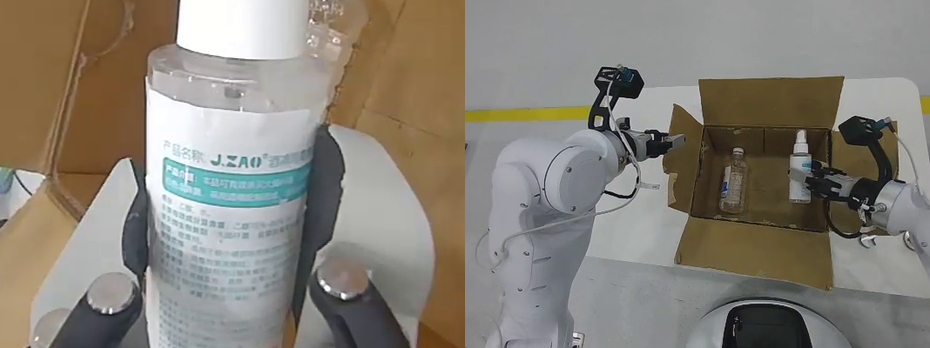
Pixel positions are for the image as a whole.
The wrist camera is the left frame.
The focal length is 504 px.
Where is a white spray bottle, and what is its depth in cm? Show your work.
Pixel: (235, 143)
Edges: (144, 99), (328, 99)
Span in pixels = 328 - 144 = 184 px
True span ~ 3.9 cm
Distance = focal length * true span / span in pixels = 504 * 3.9 / 184 = 10.7 cm
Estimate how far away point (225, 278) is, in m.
0.113
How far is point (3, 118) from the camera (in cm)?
32.7
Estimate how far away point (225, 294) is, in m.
0.115
